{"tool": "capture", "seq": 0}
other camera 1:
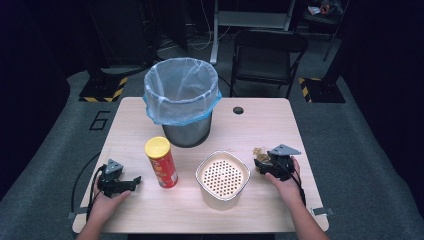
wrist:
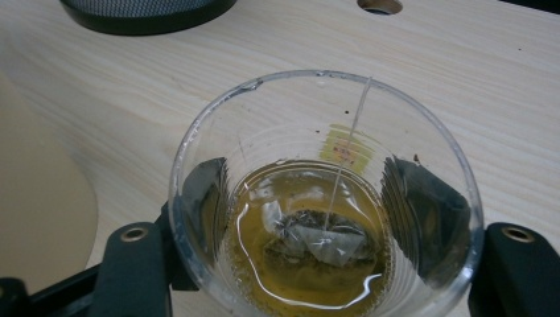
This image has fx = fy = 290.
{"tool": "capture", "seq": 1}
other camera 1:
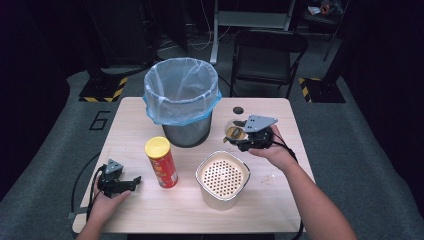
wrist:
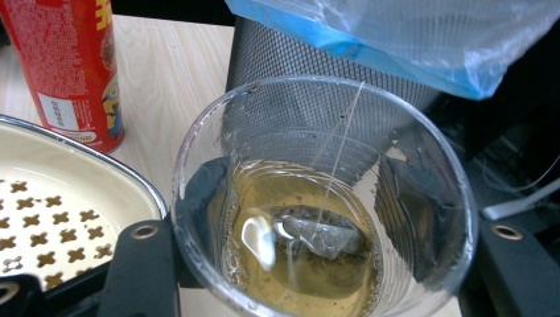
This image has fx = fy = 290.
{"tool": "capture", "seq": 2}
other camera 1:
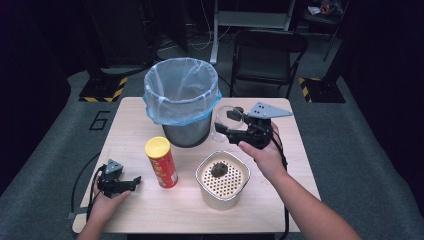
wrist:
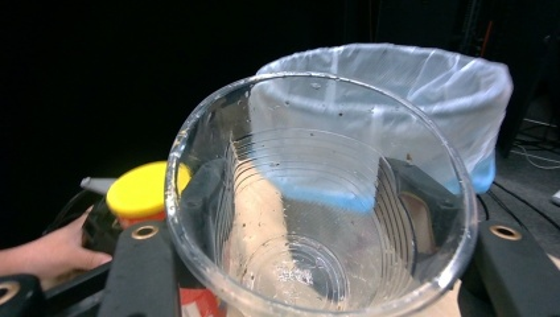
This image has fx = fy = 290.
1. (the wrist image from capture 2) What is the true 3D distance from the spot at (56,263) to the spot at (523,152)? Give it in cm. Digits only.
226
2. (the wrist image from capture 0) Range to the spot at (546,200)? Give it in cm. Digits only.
18
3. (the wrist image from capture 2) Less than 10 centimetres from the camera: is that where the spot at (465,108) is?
No.
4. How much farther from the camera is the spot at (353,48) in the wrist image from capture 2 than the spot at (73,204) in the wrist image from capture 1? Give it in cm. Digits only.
24
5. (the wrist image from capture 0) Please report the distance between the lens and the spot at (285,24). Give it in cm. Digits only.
29
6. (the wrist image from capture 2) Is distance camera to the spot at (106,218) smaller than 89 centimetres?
Yes.
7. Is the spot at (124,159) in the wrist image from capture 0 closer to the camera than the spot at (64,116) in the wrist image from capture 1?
Yes.
